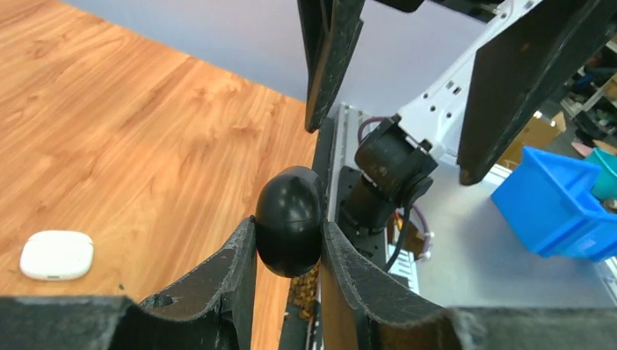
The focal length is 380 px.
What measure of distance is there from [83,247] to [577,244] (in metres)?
0.707

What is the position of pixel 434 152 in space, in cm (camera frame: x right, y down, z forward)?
(13.7, -2.4, 41.9)

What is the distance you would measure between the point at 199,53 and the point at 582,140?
4.512 meters

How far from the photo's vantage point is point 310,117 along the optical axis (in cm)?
15.9

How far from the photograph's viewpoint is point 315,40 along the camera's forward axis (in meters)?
0.170

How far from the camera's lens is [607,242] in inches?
25.44

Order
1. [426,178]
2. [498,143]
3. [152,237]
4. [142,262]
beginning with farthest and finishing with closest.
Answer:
1. [426,178]
2. [152,237]
3. [142,262]
4. [498,143]

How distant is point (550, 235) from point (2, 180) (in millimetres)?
732

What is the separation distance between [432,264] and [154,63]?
532mm

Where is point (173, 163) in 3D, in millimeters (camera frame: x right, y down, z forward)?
(-170, -15, 472)

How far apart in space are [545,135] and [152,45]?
1.760 m

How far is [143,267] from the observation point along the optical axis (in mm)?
356

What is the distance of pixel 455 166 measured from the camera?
76.7cm

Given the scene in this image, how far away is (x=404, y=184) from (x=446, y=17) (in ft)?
1.243

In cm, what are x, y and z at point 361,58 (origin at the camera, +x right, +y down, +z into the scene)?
(9.8, -21.6, 71.4)

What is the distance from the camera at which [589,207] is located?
73.5cm

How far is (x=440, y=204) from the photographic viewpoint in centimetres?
64.4

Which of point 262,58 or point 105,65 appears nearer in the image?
point 105,65

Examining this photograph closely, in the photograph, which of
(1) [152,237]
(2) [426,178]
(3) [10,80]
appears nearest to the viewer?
(1) [152,237]

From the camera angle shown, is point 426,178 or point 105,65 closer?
point 426,178

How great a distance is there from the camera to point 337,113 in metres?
0.753

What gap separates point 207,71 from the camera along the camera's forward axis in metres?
0.665

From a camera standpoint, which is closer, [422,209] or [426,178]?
[426,178]
